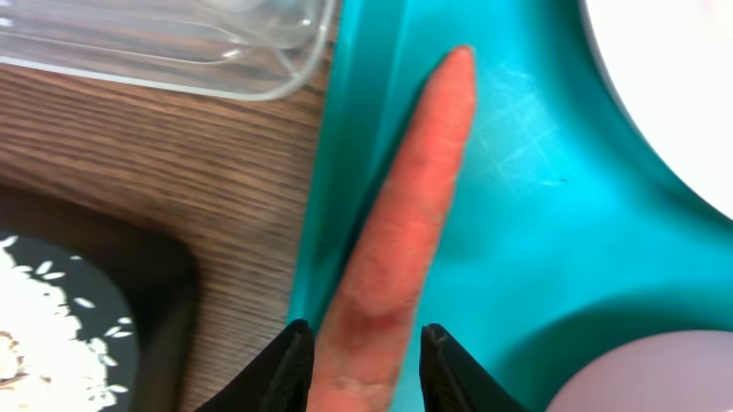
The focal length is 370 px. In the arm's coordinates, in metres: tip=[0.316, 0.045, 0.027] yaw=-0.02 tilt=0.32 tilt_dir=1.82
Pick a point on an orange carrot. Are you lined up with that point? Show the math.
Orange carrot: at (370, 316)
Spot straight below the gripper: (367, 323)
Error right in the picture ≈ 0.001 m
Error up in the picture ≈ 0.002 m
Picture right, in the arm's axes = (cos(yaw), sin(yaw)) = (cos(-0.02), sin(-0.02)) = (1.000, -0.020)
Picture up, in the arm's axes = (-sin(yaw), cos(yaw)) = (0.020, 1.000)
Move = error right × picture right + error up × picture up = 0.001 × (1.000, -0.020) + 0.002 × (0.020, 1.000) = (0.001, 0.002) m
New position = tip + move = (0.316, 0.045) + (0.001, 0.002) = (0.317, 0.047) m
Length of the move = √(0.001² + 0.002²) = 0.002 m
Lined up (within 0.02 m)? 0.002 < 0.02, so yes
